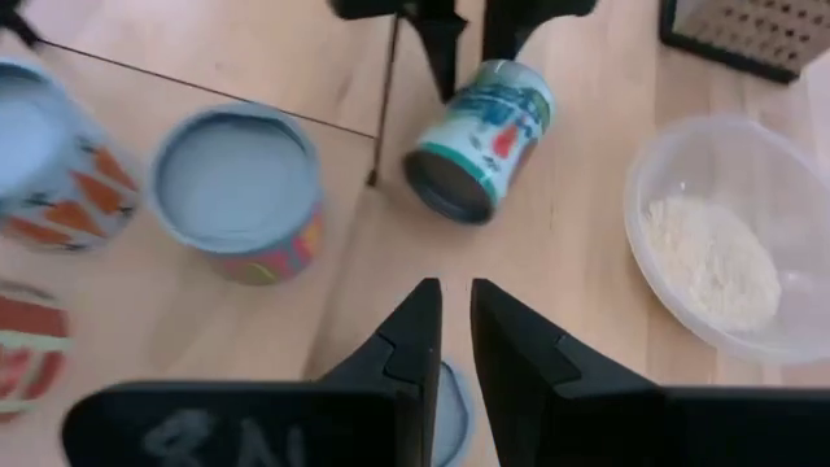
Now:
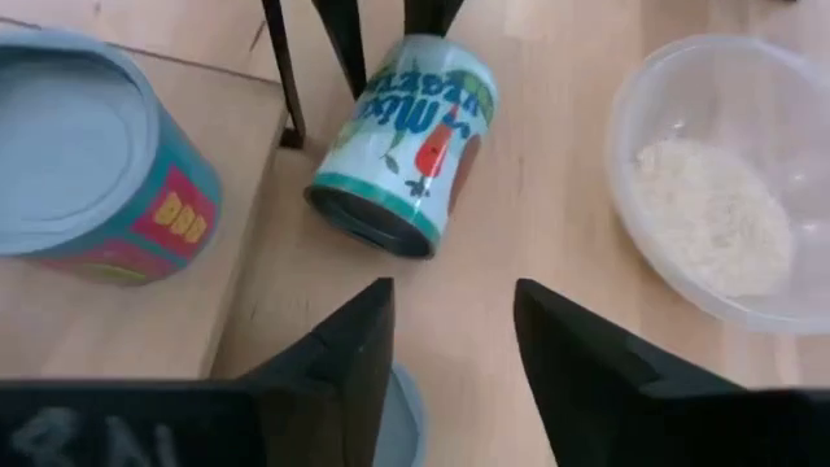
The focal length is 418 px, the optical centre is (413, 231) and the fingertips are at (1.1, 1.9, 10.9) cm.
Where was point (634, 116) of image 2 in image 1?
[647, 177]
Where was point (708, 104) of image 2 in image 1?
[710, 171]
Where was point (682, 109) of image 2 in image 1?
[688, 174]
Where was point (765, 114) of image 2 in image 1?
[758, 183]
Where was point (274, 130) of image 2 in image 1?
[365, 171]
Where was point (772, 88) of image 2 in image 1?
[763, 163]
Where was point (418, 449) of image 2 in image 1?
[466, 429]
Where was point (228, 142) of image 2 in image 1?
[334, 177]
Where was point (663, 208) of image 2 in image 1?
[667, 253]
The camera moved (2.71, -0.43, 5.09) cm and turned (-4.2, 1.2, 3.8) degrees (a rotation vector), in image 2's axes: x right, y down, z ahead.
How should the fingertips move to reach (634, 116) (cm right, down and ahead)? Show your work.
Same point in image 1: (647, 177)
Lens distortion: small
Corrected for the turn = (647, 177) rotated by (4.2, -1.2, -3.8) degrees = (634, 131)
Parallax in y = 131 − 116 = 15 px
Pixels from centre = 131 − 231 = -100 px
Depth = (focal length × move down − pixels from centre × move ahead) / parallax = (418 × (-0.43) − (-100) × 5.09) / 15 = (-179.74 − (-509)) / 15 = 329.26 / 15 = 22.0 cm
Right of the camera = (x − centre x) × depth / focal length = (634 − 413) × 22.0 / 418 = 11.6 cm
Down from the camera = (y − centre y) × depth / focal length = (116 − 231) × 22.0 / 418 = -6.1 cm
Offset = (right, down, depth) − fingertips = (11.6, -6.1, 22.0) − (1.1, 1.9, 10.9) = (10.5, -8.0, 11.1) cm
Between the fingers? no
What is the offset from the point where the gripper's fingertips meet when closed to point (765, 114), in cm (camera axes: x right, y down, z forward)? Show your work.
Same point in image 1: (758, 183)
Lens distortion: small
Corrected for the turn = (758, 183) rotated by (4.2, -1.2, -3.8) degrees = (743, 130)
Parallax in x = 743 − 765 = -22 px
Pixels from centre = 743 − 413 = 330 px
Depth = (focal length × move right − pixels from centre × move ahead) / parallax = (418 × 2.71 − 330 × 5.09) / (-22) = (1132.78 − 1679.7) / (-22) = -546.92 / (-22) = 24.9 cm
Right of the camera ≈ 21.3 cm
Down from the camera ≈ -7.1 cm
Offset = (right, down, depth) − fingertips = (21.3, -7.1, 24.9) − (1.1, 1.9, 10.9) = (20.2, -9.0, 14.0) cm
Between the fingers? no
